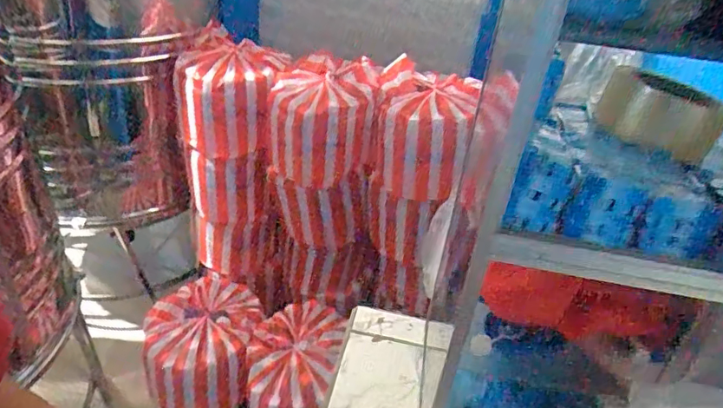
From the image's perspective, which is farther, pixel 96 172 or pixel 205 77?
pixel 96 172

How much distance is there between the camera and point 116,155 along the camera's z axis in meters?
1.473

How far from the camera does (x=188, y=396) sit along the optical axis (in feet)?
4.156

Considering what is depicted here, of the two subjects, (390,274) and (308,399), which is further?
(390,274)

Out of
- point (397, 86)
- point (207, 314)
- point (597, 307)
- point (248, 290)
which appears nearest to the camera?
point (597, 307)

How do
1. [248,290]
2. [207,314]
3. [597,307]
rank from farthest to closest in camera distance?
1. [248,290]
2. [207,314]
3. [597,307]

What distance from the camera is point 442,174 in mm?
1231

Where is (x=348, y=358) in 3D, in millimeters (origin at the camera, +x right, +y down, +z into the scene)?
(-17, 205, 669)

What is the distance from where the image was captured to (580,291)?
1.523ft

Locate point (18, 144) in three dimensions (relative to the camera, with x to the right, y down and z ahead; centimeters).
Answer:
(-70.9, -12.3, 104.5)

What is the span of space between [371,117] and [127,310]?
1.068m

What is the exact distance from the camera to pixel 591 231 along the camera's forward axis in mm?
376

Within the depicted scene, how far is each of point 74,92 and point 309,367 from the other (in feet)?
3.139

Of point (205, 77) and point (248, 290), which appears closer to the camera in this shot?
point (205, 77)

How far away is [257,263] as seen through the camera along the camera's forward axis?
147.7 centimetres

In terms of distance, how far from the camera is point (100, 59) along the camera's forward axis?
1.291 metres

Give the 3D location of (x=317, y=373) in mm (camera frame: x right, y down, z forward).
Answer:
(-108, 416, 1242)

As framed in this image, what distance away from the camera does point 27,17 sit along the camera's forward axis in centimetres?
123.9

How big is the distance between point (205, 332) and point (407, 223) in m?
0.596

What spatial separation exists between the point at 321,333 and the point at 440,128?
604 millimetres

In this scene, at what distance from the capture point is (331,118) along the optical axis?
125.3 cm

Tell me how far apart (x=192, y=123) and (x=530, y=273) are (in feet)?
3.580

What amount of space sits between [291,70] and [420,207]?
0.479 meters
